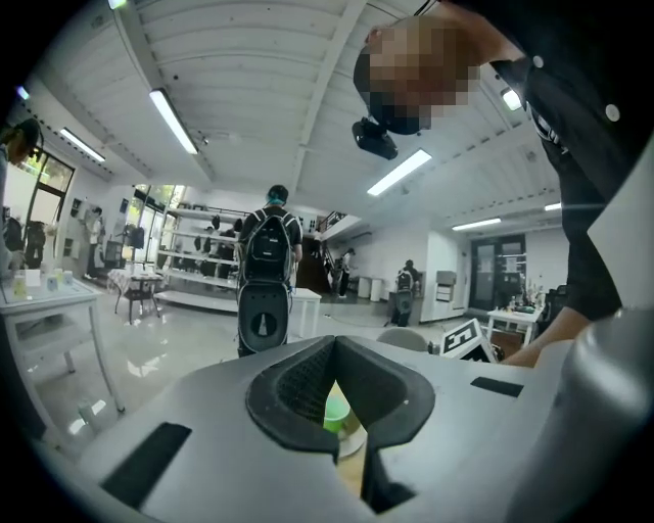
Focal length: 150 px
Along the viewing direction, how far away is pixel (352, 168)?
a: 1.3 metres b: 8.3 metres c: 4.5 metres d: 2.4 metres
d
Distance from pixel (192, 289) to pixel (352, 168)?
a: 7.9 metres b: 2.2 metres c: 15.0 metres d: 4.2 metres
d
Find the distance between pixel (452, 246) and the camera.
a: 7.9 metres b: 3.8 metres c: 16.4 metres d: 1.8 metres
b
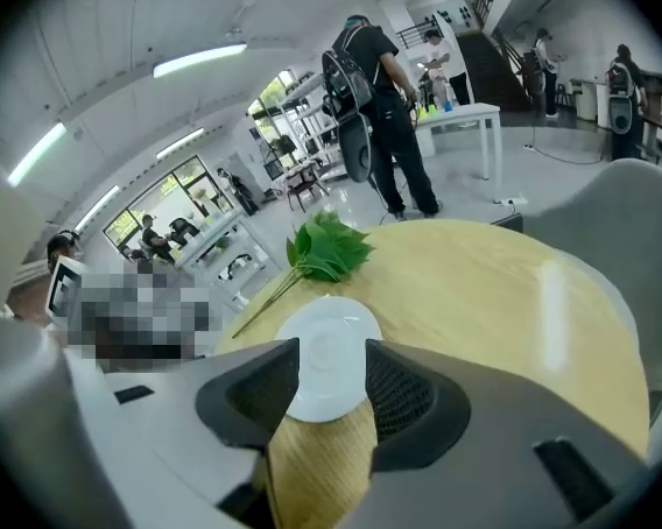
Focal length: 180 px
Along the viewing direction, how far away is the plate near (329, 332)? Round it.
0.2 metres
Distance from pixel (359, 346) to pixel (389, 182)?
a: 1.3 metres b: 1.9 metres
a
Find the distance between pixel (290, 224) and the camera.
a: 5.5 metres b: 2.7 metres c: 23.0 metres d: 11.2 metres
b
